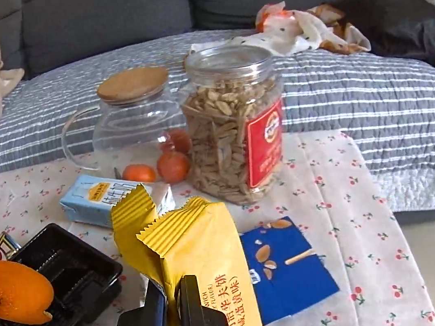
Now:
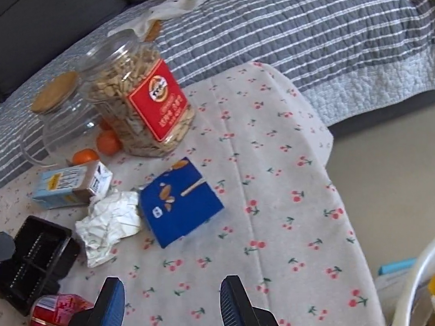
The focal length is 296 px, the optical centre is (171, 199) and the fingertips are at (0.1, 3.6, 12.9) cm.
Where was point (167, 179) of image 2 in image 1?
[265, 237]
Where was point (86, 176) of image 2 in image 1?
[152, 199]
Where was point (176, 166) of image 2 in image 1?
[276, 225]
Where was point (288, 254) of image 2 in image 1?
out of view
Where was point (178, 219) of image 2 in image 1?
[282, 292]
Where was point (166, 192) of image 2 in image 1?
[264, 254]
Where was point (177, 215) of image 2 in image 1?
[280, 287]
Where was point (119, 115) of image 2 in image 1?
[220, 140]
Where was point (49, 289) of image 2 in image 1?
out of view
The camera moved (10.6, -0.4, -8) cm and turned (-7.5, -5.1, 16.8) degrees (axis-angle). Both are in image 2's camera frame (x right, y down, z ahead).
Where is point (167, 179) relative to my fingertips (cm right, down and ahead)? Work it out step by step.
In image 1: (265, 237)
Lens distortion: small
With the camera's turn undone = (265, 237) rotated by (7.5, 5.1, -16.8) degrees = (296, 166)
Shift in x = 296 - 167 = 129 px
Pixels from centre = 296 - 171 = 125 px
Depth = (focal length * move right - pixels from centre * move ahead) / shift = (296 * 10.6 - 125 * (-8)) / 129 = (3137.6 - (-1000)) / 129 = 4137.6 / 129 = 32.1 cm
Right of the camera = (x - centre x) * depth / focal length = (167 - 171) * 32.1 / 296 = -0.4 cm
Down from the camera = (y - centre y) * depth / focal length = (179 - 199) * 32.1 / 296 = -2.2 cm
Offset = (right, down, depth) - fingertips = (-0.4, -2.2, 32.1) - (0.1, 3.6, 12.9) = (-0.5, -5.8, 19.2) cm
Would the fingertips close on that exact spot? no
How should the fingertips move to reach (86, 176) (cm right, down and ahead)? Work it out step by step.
In image 1: (152, 199)
Lens distortion: small
With the camera's turn undone = (152, 199) rotated by (7.5, 5.1, -16.8) degrees = (173, 162)
Shift in x = 173 - 86 = 87 px
Pixels from centre = 173 - 171 = 2 px
Depth = (focal length * move right - pixels from centre * move ahead) / shift = (296 * 10.6 - 2 * (-8)) / 87 = (3137.6 - (-16)) / 87 = 3153.6 / 87 = 36.2 cm
Right of the camera ~ -10.8 cm
Down from the camera ~ -3.0 cm
Offset = (right, down, depth) - fingertips = (-10.8, -3.0, 36.2) - (0.1, 3.6, 12.9) = (-10.9, -6.6, 23.3) cm
Would the fingertips close on that exact spot? no
